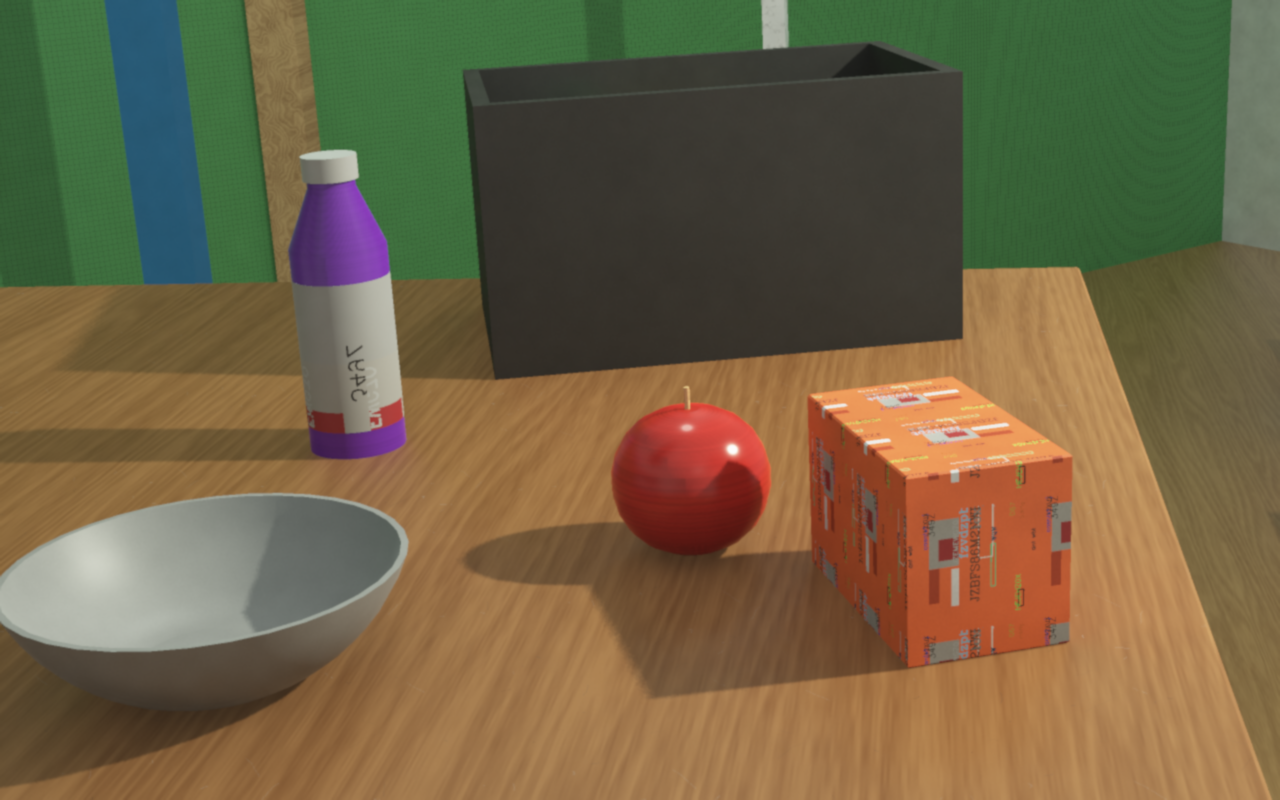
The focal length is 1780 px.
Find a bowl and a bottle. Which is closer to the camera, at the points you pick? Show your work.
Bowl: at (204, 597), depth ≈ 77.0 cm
Bottle: at (344, 315), depth ≈ 95.0 cm
Depths: 77.0 < 95.0
Closer: bowl
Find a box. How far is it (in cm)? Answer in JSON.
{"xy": [941, 519], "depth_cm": 67.6}
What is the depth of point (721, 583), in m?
0.78
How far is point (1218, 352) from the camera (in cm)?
413.0
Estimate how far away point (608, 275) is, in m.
1.10
